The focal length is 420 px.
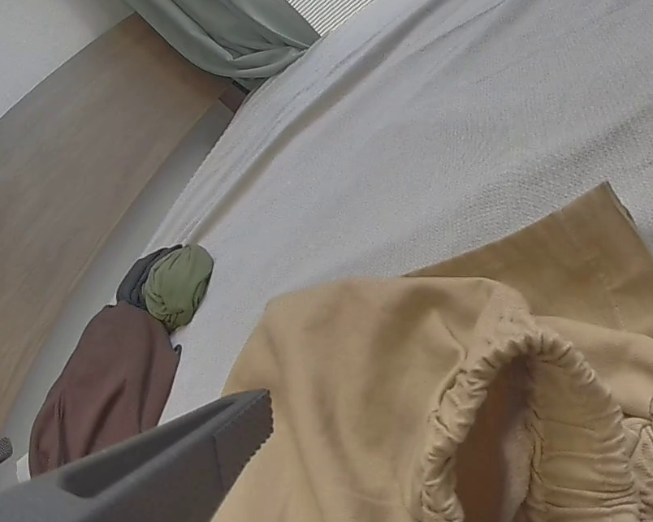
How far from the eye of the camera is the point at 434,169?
0.868ft

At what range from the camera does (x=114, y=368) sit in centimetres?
48.5

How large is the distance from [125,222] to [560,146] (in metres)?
1.130

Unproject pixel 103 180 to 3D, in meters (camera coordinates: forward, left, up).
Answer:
(1.060, 0.577, 0.181)

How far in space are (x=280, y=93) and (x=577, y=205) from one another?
92.9 cm

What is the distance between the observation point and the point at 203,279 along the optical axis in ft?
1.669

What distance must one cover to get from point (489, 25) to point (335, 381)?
343mm

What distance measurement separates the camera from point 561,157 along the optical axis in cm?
17.7

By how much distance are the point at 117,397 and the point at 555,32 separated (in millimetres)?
535

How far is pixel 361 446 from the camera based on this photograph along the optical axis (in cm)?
14.9

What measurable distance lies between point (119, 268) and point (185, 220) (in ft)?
1.169

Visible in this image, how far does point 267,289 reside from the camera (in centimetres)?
36.8

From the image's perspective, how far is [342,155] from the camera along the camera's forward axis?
408 mm

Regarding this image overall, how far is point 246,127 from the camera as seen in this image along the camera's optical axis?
3.297 ft

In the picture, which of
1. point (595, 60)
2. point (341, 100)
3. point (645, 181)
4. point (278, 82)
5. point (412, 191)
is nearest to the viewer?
point (645, 181)

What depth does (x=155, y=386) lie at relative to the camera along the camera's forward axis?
0.439 m

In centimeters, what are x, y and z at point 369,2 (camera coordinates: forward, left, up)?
(110.7, -8.9, 75.7)

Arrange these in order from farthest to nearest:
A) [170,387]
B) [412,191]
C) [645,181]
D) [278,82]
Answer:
1. [278,82]
2. [170,387]
3. [412,191]
4. [645,181]

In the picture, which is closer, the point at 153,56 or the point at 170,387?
the point at 170,387

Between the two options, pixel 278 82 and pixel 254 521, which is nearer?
pixel 254 521

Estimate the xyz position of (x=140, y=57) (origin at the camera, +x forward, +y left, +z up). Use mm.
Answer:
(1188, 591, 574)

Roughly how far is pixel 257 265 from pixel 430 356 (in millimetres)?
297

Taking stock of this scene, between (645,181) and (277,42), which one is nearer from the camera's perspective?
(645,181)
